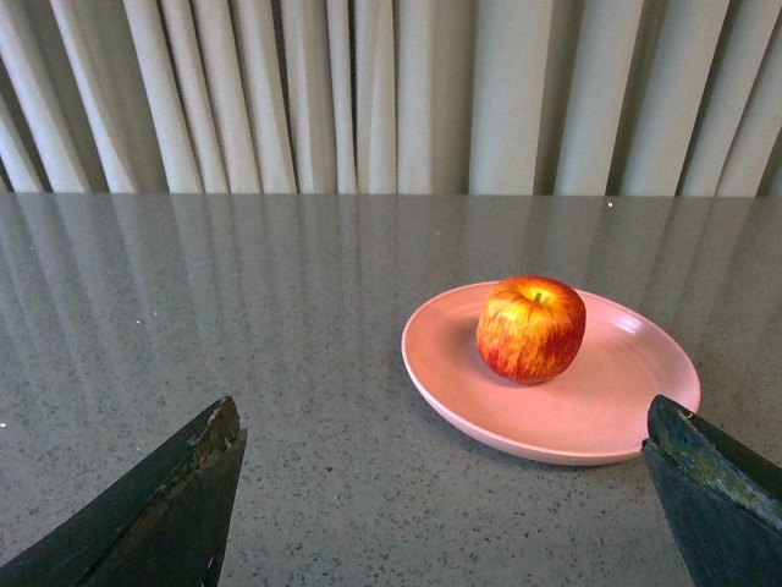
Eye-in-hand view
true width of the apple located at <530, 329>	6.5 centimetres
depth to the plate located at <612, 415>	31.3 centimetres
